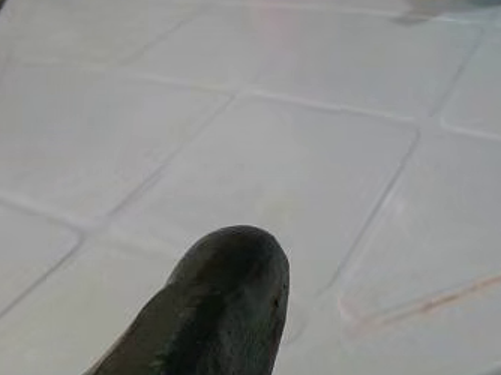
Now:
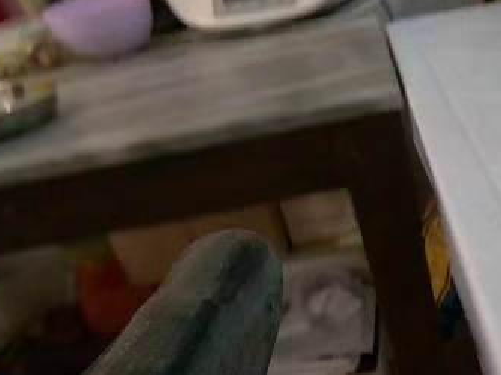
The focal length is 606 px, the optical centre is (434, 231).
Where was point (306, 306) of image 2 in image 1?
hidden
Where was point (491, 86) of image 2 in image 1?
[80, 38]
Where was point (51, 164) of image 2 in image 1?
out of view
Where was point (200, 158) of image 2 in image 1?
out of view
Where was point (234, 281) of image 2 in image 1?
on the gripper
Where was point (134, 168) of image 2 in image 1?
out of view
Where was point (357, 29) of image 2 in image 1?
out of view
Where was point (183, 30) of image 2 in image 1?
out of view
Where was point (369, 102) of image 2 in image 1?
out of view
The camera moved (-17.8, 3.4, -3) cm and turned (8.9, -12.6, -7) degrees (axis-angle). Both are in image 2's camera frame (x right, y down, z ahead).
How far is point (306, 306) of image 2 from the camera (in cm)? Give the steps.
Match in image 1: hidden, so can't triangulate
Estimated depth: about 99.9 cm
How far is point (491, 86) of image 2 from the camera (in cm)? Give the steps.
Match in image 1: (80, 38)
Lens distortion: small
Without the rotation = (80, 38) rotated by (-8.9, 12.6, 7) degrees = (267, 121)
Shift in x = 267 - 491 = -224 px
Pixels from centre = 267 - 434 = -167 px
Depth = (focal length * move right - pixels from centre * move ahead) / shift = (606 * (-17.8) - (-167) * (-3)) / (-224) = (-10786.8 - 501) / (-224) = -11287.8 / (-224) = 50.4 cm
